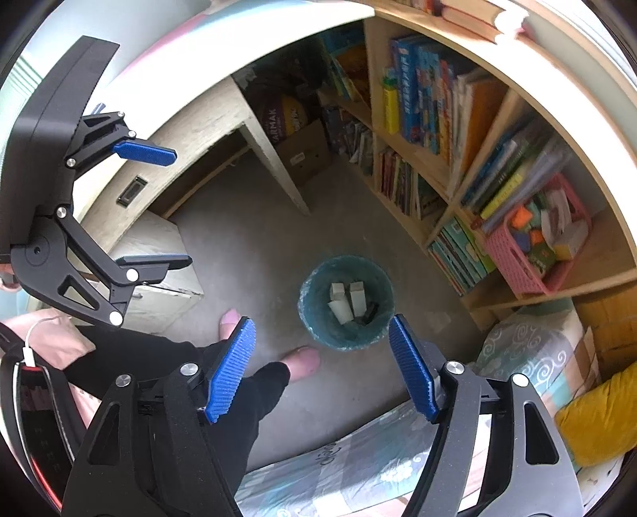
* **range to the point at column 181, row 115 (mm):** 322
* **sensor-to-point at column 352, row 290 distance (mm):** 756
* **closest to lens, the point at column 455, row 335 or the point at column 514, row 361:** point at column 514, row 361
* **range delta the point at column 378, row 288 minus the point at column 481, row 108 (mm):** 416
